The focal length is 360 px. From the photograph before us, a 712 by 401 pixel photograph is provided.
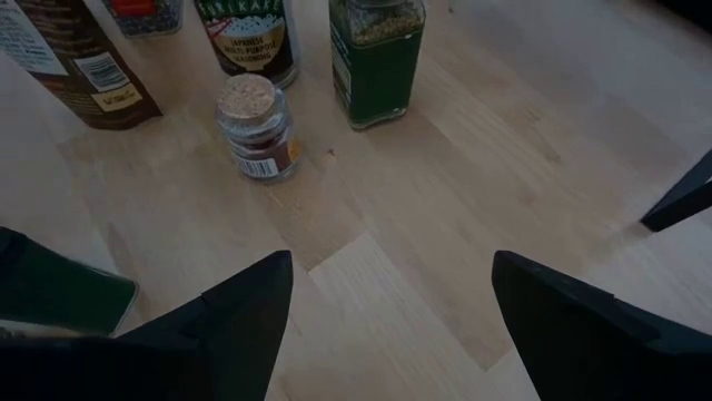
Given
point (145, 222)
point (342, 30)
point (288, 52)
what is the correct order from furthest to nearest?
point (288, 52) > point (145, 222) > point (342, 30)

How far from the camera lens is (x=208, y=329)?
0.06 meters

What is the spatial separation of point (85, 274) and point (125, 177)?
9.0cm

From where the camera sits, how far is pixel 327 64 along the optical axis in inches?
11.12

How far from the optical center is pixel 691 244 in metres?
0.22

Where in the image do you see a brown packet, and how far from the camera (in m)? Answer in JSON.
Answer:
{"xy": [82, 67], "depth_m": 0.205}

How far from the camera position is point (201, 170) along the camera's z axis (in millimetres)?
239

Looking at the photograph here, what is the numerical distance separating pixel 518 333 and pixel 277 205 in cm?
16.9

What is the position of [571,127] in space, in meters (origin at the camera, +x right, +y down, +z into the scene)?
(0.152, -0.054, 0.260)

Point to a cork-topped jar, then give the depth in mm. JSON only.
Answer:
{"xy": [258, 127], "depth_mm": 191}

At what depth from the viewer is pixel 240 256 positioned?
0.701 feet

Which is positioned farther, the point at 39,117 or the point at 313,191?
the point at 39,117

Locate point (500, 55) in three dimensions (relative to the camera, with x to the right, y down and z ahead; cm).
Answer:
(11.2, -11.9, 29.1)

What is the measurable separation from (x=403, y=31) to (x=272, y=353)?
16.8 centimetres

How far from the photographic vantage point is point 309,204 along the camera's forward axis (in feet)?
0.75

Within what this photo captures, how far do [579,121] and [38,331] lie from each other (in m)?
0.36

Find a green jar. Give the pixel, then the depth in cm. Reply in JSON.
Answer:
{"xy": [378, 56], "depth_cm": 19.8}

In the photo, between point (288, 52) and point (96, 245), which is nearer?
point (96, 245)

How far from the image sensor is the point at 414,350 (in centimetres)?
19.3

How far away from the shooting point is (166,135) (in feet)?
0.82
